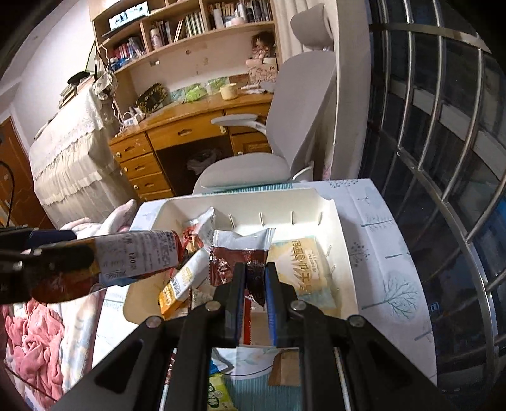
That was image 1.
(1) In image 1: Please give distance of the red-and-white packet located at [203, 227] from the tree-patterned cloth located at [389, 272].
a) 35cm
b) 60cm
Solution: a
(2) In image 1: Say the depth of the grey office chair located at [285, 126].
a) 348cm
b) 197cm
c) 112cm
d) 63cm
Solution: d
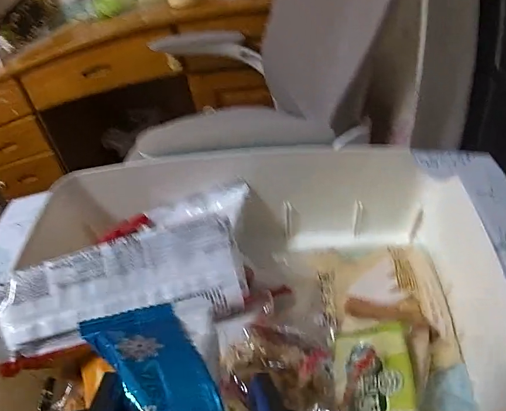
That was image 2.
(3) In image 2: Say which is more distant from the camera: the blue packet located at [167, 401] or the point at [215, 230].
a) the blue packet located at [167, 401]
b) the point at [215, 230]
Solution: b
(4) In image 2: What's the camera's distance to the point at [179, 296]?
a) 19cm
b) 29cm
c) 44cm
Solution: a
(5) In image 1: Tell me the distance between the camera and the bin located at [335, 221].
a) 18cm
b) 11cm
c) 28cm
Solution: c
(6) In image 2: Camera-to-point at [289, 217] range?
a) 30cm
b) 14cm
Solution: a
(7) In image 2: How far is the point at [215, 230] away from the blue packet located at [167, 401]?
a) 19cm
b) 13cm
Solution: b
